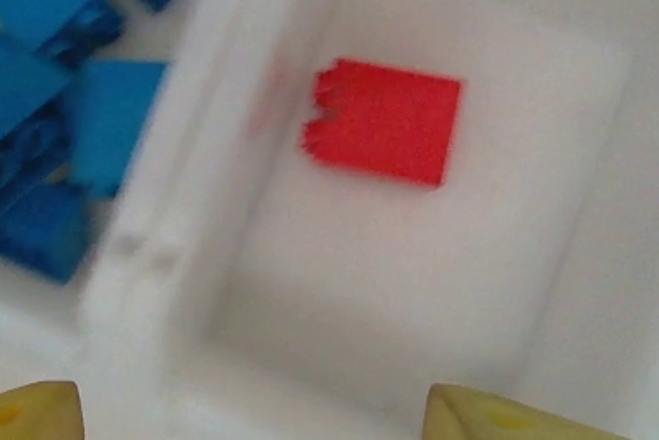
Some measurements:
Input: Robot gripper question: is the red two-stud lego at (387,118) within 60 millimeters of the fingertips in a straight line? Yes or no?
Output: No
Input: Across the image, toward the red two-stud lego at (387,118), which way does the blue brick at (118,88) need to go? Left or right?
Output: Right
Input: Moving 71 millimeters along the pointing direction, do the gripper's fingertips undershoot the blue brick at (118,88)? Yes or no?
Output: Yes
